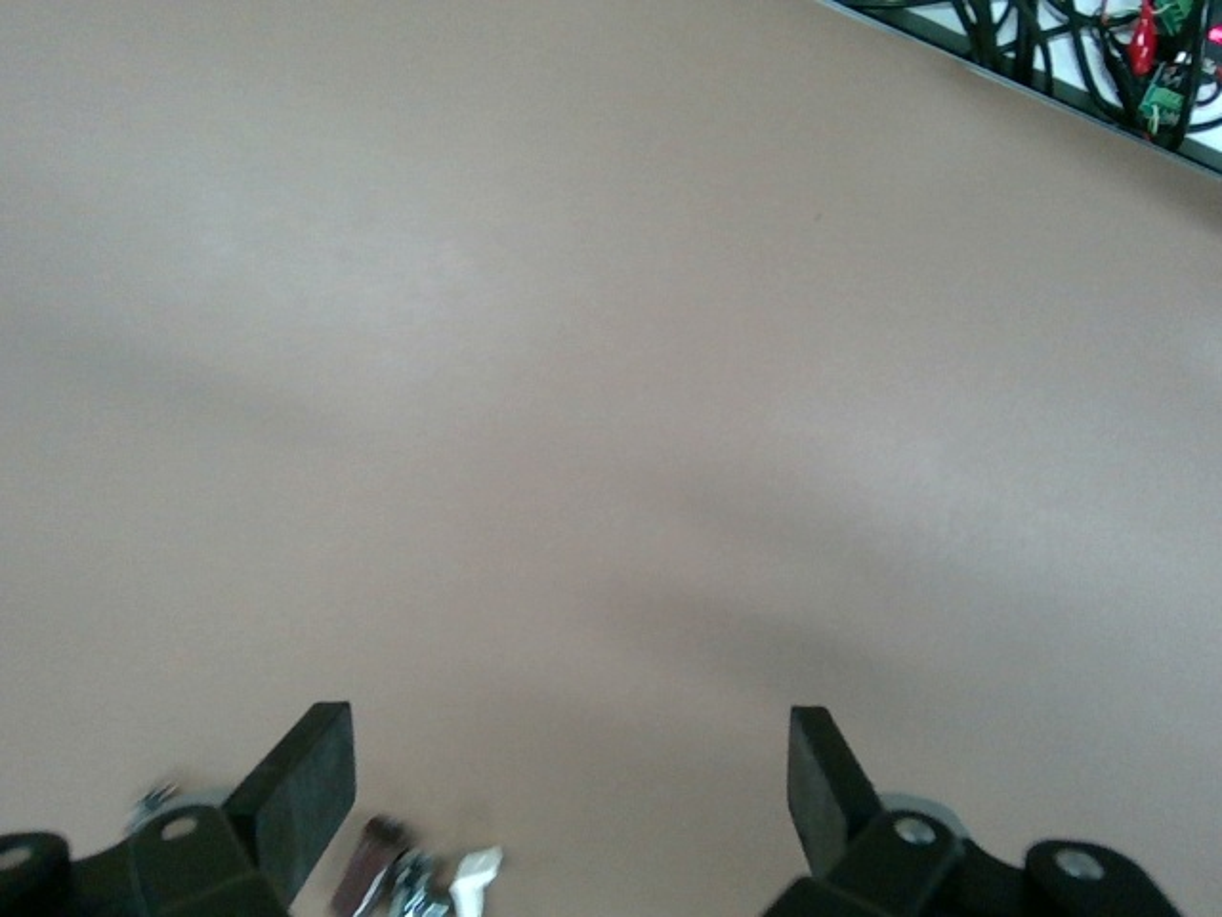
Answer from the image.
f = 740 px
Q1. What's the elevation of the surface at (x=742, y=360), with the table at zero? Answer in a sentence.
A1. Its height is 0.0 cm.

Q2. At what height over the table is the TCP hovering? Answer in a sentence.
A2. The tips are 30.4 cm up.

